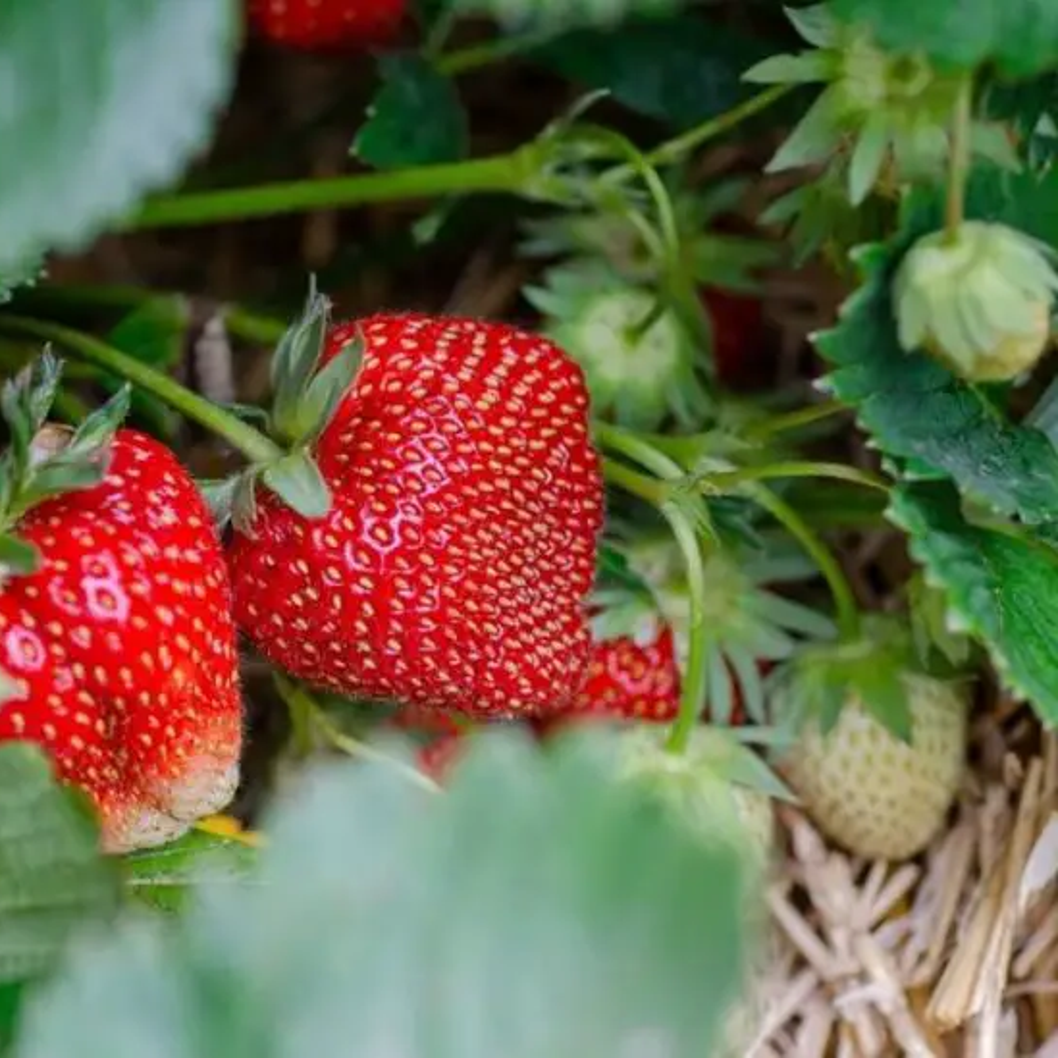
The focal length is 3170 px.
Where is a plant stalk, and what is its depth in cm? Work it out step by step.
Pixel: (157, 388)
Edge pixels: (0, 320), (282, 455)
Size in the image = √((282 - 0)² + (455 - 320)²) = 313 px
Actual size ≈ 3.4 cm
Depth = focal length · actual size / size in the image = 3170 · 3.4 / 313 = 34.4 cm
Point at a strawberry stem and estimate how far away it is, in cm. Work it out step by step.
Pixel: (426, 180)
Edge pixels: (126, 226), (791, 87)
Size in the image = √((791 - 126)² + (226 - 87)²) = 679 px
Actual size ≈ 8.1 cm
Depth = focal length · actual size / size in the image = 3170 · 8.1 / 679 = 37.8 cm
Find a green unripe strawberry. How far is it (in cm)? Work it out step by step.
Pixel: (883, 769)
Edge pixels: (816, 823), (966, 702)
Size in the image = √((966 - 816)² + (823 - 702)²) = 193 px
Actual size ≈ 2.3 cm
Depth = focal length · actual size / size in the image = 3170 · 2.3 / 193 = 37.8 cm
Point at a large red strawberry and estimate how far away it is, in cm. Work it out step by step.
Pixel: (112, 646)
Edge pixels: (74, 492), (158, 843)
Size in the image = √((158 - 74)² + (843 - 492)²) = 361 px
Actual size ≈ 3.6 cm
Depth = focal length · actual size / size in the image = 3170 · 3.6 / 361 = 31.6 cm
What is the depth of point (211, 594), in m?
0.33
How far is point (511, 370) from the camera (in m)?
0.35
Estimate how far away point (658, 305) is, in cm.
37.8
